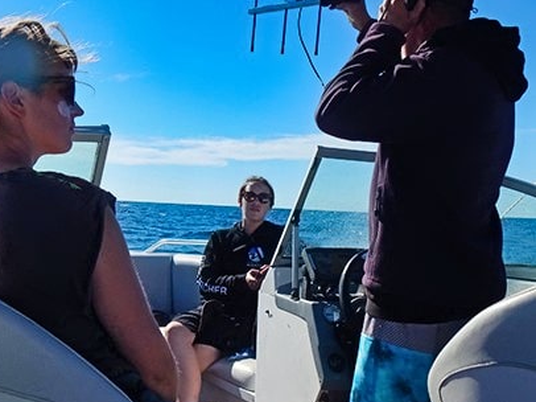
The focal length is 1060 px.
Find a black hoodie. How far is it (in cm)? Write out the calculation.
Location: (432, 161)
Endpoints: (432, 37), (432, 320)
Apparent size = 320 - 37 = 283 px
Actual size ≈ 68.1 cm
Depth = focal length * actual size / apparent size = 1060 * 68.1 / 283 = 255.1 cm
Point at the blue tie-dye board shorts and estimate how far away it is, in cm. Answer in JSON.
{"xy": [392, 377], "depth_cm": 259.0}
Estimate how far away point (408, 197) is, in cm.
258.0
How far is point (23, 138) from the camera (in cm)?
257.1
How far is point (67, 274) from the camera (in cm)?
238.6
